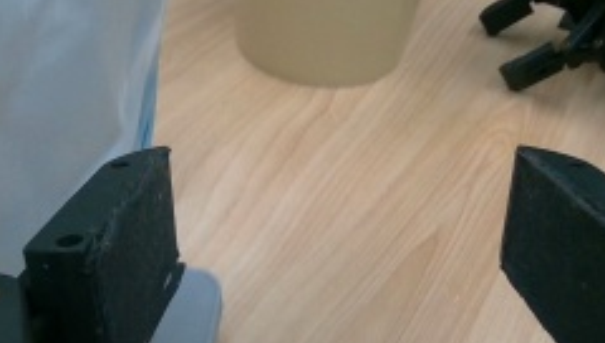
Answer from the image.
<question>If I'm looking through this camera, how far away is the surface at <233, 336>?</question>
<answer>250 millimeters</answer>
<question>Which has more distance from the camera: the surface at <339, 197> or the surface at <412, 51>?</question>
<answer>The surface at <412, 51></answer>
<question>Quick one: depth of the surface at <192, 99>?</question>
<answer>376 millimeters</answer>
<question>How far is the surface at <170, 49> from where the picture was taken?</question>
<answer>418 millimeters</answer>
